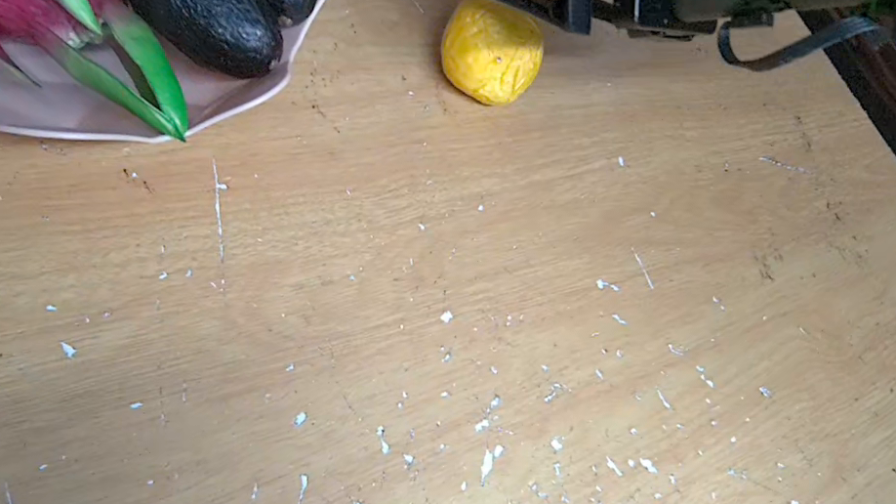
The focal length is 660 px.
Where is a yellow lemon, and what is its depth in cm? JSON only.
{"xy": [491, 40], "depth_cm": 41.1}
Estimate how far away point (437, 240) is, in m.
0.395
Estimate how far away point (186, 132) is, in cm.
29.7
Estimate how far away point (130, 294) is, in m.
0.312
